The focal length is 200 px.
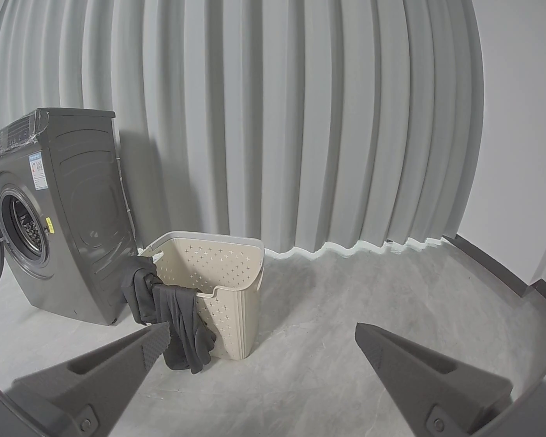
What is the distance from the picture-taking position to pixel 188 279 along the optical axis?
76.0 cm

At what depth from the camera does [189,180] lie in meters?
1.04

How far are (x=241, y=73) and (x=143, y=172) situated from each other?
70.0 centimetres

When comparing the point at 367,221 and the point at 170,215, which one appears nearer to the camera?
the point at 170,215

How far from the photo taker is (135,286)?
1.500ft

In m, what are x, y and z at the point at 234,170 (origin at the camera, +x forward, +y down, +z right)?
(1.015, -0.247, -0.197)

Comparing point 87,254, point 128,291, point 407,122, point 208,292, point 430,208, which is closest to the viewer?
point 128,291

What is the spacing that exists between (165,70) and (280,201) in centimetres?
88.6

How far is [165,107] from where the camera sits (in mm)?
821

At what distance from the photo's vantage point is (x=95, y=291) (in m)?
0.56

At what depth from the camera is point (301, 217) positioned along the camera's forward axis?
1.19m

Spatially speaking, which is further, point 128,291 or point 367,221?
point 367,221

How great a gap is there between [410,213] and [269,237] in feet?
3.10

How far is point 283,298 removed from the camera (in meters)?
0.88

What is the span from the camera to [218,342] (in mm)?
547

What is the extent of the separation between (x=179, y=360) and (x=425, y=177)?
156.2 cm

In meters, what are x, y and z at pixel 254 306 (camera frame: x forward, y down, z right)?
(0.546, 0.250, -0.049)

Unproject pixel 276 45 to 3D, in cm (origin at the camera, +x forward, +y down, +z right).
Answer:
(78.1, -81.7, 2.9)

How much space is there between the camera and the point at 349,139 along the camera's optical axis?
997mm

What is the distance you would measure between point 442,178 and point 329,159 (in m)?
0.83

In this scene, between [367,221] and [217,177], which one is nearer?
[217,177]

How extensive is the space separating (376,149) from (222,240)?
0.95 m

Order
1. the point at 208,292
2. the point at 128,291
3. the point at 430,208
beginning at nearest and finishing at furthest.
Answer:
the point at 128,291 → the point at 208,292 → the point at 430,208
